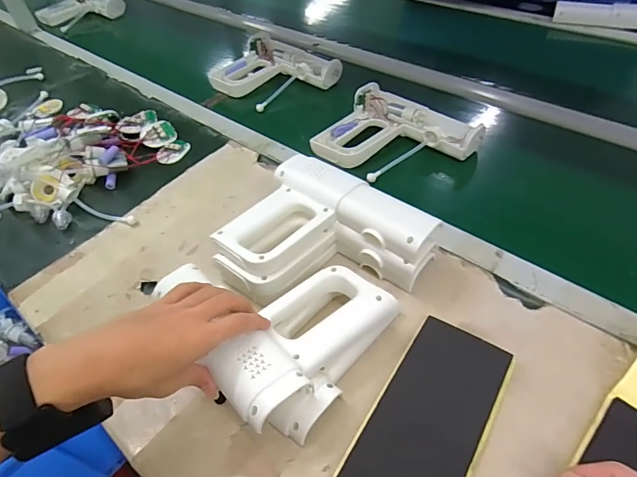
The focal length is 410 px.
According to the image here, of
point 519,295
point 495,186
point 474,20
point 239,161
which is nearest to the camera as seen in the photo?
point 519,295

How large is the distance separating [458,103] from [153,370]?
81.2 cm

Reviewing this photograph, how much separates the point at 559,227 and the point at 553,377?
638 mm

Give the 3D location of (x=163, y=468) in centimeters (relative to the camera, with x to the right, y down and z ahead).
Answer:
(-14.8, 21.9, 38.3)

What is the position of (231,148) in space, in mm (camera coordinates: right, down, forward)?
(-151, -156, 703)

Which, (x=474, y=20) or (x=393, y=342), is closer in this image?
(x=393, y=342)

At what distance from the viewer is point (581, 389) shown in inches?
15.66

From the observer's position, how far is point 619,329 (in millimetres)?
446

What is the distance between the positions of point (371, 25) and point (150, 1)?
2.447ft

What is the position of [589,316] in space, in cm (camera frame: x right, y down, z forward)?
(29.6, 8.5, 46.2)

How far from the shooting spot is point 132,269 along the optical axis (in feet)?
1.801

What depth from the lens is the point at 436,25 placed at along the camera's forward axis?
1.160 metres

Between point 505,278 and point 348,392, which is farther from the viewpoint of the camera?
point 505,278

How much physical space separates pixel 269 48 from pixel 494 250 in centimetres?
64.7

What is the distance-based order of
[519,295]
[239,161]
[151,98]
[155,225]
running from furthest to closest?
[151,98]
[239,161]
[155,225]
[519,295]

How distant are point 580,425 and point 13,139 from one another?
0.909 metres

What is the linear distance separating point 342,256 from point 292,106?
1.310 feet

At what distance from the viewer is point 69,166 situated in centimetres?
63.3

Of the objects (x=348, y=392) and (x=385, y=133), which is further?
(x=385, y=133)

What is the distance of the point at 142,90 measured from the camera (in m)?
0.845

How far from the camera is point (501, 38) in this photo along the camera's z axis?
104.8cm

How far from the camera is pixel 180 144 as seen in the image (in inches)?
27.87

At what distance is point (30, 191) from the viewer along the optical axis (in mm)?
602
